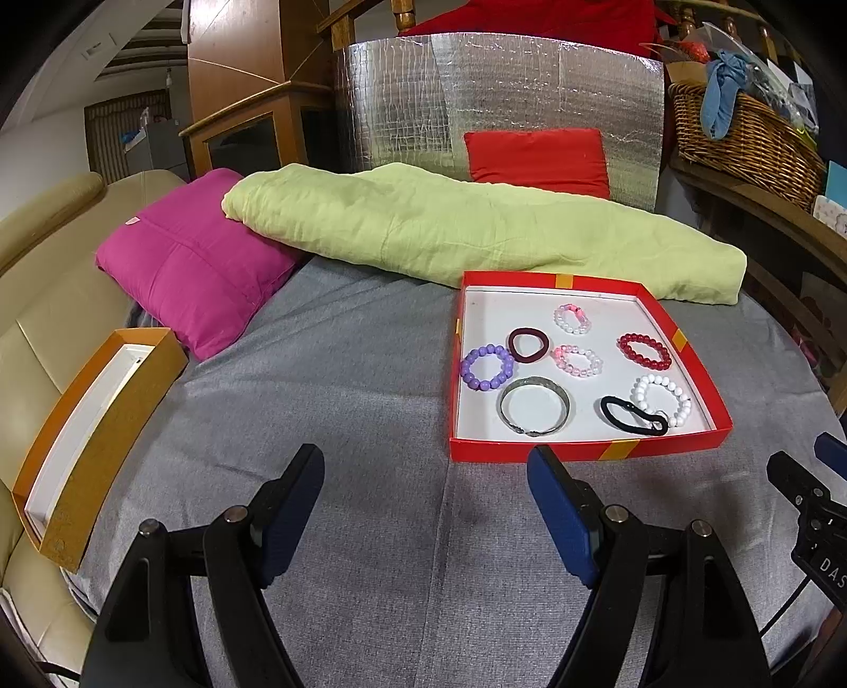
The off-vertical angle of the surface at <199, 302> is 48°.
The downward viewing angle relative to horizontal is 38°.
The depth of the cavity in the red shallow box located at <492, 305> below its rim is 23 millimetres.
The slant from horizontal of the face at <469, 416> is 1°.
